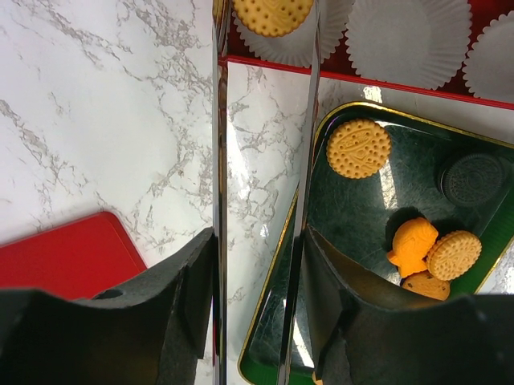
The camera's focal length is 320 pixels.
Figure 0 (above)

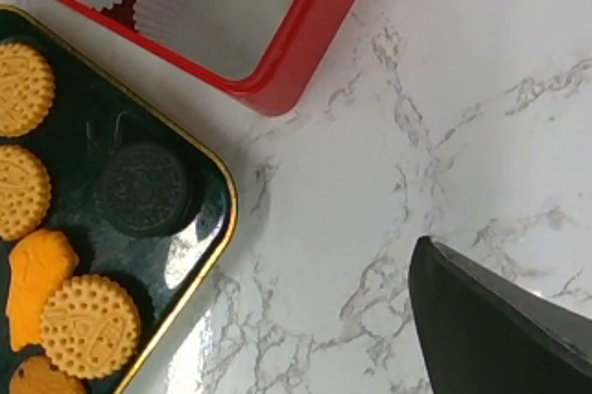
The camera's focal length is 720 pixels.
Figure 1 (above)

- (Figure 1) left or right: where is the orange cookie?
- left
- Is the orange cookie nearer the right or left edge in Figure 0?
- right
